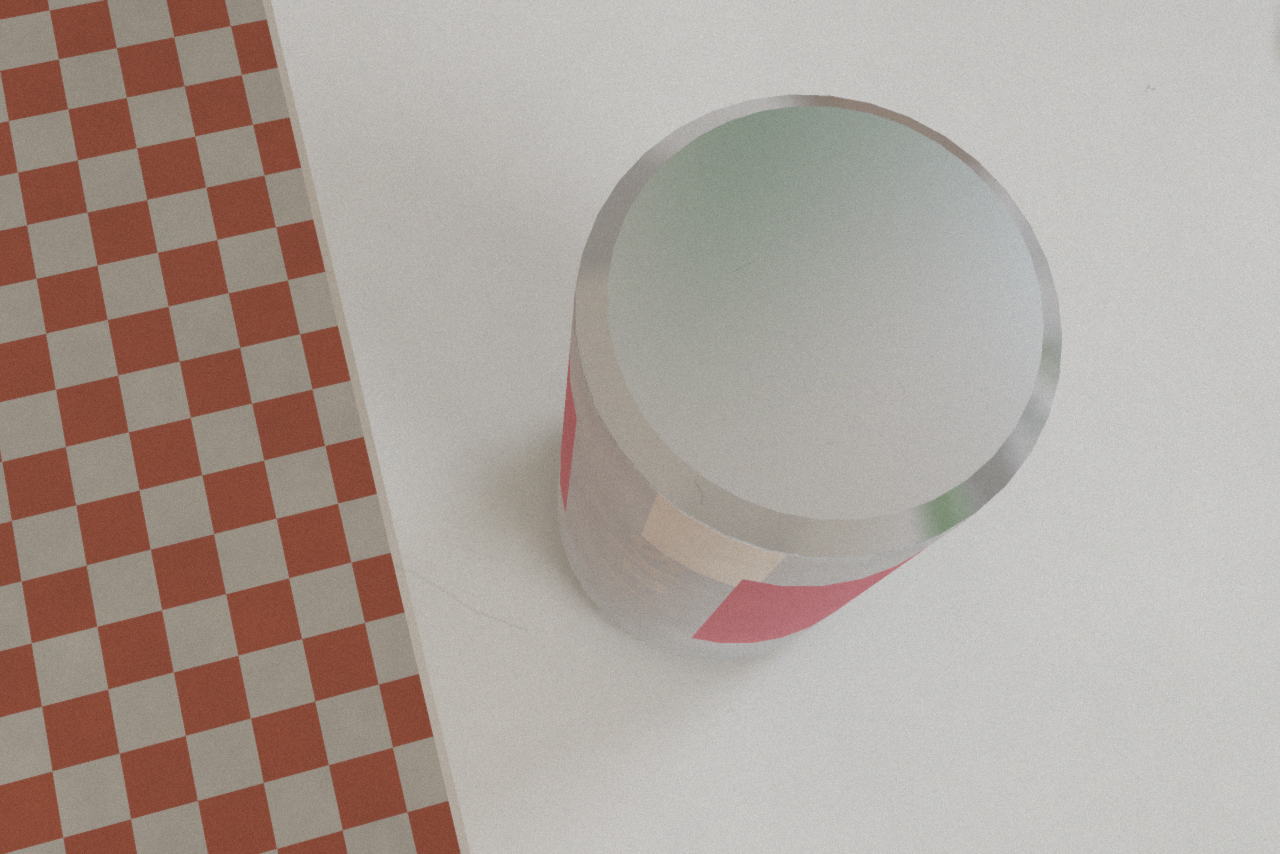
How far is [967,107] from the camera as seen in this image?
0.330m

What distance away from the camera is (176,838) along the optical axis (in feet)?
3.514

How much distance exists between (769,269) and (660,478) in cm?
3.1

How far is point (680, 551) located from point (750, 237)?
0.046 m

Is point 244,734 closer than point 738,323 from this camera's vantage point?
No

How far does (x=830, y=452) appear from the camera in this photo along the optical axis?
0.576 ft

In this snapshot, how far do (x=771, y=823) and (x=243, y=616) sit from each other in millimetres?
913

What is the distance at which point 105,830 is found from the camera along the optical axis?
106.9 centimetres

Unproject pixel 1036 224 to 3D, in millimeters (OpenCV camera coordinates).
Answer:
(93, -47, 323)

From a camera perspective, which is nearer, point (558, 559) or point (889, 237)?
point (889, 237)

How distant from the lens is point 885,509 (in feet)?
0.571

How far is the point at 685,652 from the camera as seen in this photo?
27.8cm

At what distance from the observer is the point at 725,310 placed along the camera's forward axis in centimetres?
18.0

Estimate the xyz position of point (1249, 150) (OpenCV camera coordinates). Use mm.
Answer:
(147, -67, 333)

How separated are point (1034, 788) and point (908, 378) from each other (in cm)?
14.3

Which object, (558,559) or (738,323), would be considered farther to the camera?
(558,559)

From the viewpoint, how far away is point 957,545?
0.985 ft

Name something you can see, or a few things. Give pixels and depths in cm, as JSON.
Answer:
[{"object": "can", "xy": [793, 369], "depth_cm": 17.8}]
